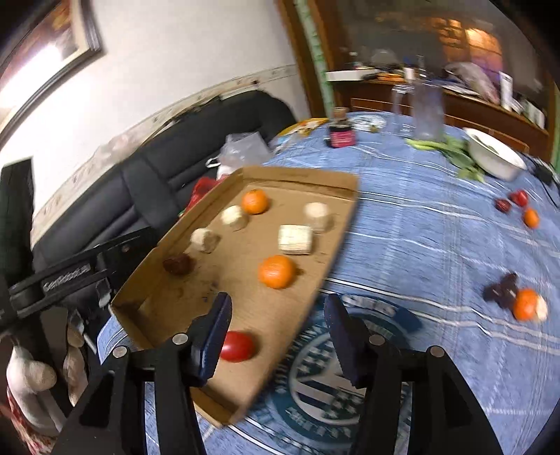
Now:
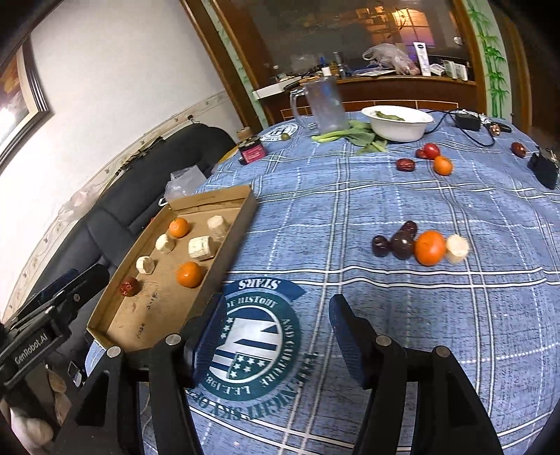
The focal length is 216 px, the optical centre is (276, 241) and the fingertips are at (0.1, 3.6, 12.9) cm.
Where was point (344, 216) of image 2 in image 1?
[456, 246]
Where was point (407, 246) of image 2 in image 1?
[513, 298]
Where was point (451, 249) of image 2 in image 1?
[537, 310]
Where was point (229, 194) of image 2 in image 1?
[327, 179]
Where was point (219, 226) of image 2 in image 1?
[322, 217]
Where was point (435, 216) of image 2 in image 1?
[525, 271]
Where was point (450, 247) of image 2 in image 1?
[537, 308]
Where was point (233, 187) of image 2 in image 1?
[332, 172]
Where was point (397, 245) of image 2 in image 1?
[506, 296]
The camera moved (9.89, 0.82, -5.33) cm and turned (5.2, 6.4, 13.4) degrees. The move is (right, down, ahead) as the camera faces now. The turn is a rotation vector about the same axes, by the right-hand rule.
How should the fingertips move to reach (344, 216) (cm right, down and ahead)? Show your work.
Match in image 1: (456, 246)
Lens distortion: too large to triangulate
Depth ~ 26.2 cm
Right of the camera ~ 8.7 cm
Down from the camera ~ -3.1 cm
Offset = (right, down, depth) - fingertips = (8.7, -3.1, 26.2) - (0.1, 3.6, 12.9) = (8.6, -6.7, 13.3) cm
Between the fingers? no
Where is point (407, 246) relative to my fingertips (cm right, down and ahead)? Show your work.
Match in image 1: (513, 298)
Lens distortion: too large to triangulate
Depth ~ 17.5 cm
Right of the camera ~ 12.3 cm
Down from the camera ~ 0.4 cm
Offset = (right, down, depth) - fingertips = (12.3, 0.4, 17.5) - (0.1, 3.6, 12.9) = (12.2, -3.2, 4.6) cm
Between the fingers? no
